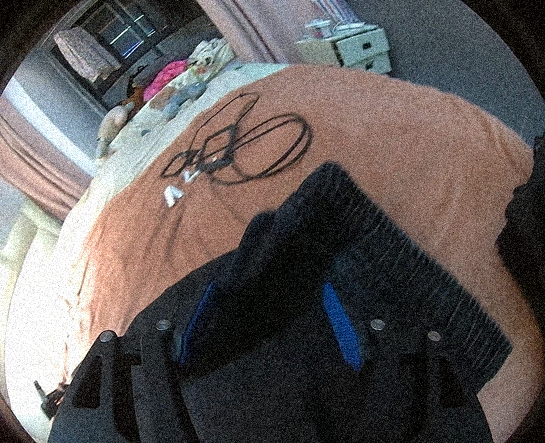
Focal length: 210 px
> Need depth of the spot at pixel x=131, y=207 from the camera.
436 mm
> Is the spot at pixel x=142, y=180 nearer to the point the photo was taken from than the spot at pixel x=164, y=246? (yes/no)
no
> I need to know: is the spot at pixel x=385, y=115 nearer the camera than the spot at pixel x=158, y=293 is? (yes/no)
yes
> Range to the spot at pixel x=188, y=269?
250 mm
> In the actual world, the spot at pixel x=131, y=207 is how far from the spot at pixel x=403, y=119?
550 mm
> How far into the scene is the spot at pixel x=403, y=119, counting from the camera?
200 mm
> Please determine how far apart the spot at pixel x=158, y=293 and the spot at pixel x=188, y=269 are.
64 mm
